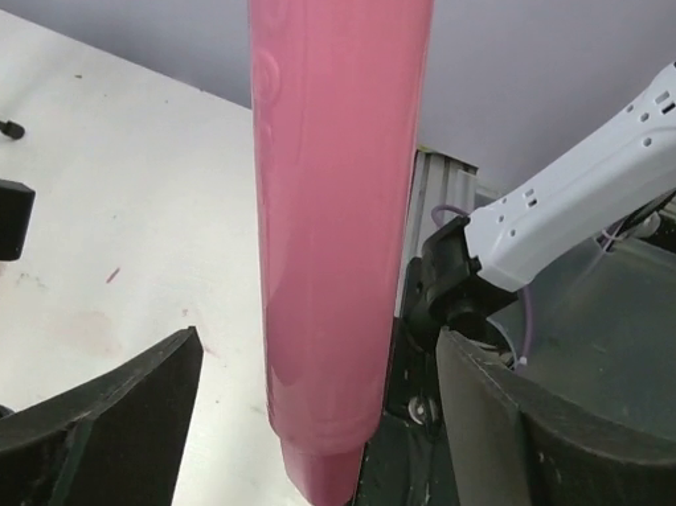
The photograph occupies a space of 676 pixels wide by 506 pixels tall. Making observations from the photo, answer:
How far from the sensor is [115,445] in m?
0.093

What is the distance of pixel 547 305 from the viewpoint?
635mm

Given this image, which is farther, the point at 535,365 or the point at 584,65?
the point at 584,65

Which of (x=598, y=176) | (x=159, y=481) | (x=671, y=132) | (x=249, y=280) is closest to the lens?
(x=159, y=481)

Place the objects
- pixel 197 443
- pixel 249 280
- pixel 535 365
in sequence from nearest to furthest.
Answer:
pixel 197 443 → pixel 249 280 → pixel 535 365

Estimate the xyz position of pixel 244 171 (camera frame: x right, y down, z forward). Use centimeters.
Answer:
(-11.1, -9.6, 61.8)

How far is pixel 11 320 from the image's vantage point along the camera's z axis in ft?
1.441

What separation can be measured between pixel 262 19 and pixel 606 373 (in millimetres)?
630

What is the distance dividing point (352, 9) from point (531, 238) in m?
0.336

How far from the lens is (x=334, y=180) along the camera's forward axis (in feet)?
0.314

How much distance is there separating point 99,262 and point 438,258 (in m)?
0.320

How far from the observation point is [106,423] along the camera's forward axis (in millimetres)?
90

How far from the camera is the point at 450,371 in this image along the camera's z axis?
0.439ft

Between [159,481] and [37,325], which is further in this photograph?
[37,325]

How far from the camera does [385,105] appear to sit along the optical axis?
0.092 m

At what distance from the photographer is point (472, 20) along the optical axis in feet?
1.990

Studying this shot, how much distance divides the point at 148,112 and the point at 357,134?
2.012ft

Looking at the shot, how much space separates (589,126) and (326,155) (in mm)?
675

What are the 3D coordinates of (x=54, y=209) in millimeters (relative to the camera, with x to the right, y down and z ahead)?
(-283, -43, 519)

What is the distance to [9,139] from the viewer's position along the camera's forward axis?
1.821ft

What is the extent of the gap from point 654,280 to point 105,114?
2.491 feet

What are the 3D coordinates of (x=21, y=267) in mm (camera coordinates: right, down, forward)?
(-289, 13, 471)

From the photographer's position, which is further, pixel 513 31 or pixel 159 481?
pixel 513 31
